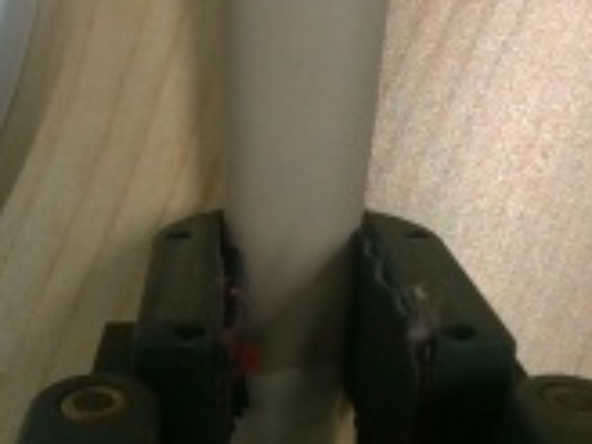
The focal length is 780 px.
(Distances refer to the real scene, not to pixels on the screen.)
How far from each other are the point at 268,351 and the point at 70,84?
0.044 metres

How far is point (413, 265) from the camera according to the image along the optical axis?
0.272 ft

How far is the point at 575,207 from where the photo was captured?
0.363 ft

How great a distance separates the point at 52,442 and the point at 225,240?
0.113 ft

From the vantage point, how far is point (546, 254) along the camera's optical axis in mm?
111

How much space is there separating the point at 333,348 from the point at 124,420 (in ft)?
0.105

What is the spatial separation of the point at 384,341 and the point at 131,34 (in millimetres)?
53

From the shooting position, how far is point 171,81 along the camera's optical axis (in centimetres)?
10.3

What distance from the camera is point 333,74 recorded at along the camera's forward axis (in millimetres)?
81

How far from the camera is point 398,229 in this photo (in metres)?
0.091

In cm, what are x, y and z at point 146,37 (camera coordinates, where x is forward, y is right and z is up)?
(10.2, -2.0, 2.4)

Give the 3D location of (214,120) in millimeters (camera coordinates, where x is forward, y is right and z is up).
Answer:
(104, -11, 13)

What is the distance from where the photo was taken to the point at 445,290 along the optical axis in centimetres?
7.9

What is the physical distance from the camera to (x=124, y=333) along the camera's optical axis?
85mm

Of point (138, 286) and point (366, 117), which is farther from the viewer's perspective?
point (138, 286)

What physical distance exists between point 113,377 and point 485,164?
61mm

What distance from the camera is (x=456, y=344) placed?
0.071 m

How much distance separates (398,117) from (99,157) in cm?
4.0

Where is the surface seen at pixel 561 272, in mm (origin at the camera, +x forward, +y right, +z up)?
(111, 36, -7)

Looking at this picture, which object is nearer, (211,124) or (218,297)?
(218,297)

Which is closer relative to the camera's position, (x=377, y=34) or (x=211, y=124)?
(x=377, y=34)
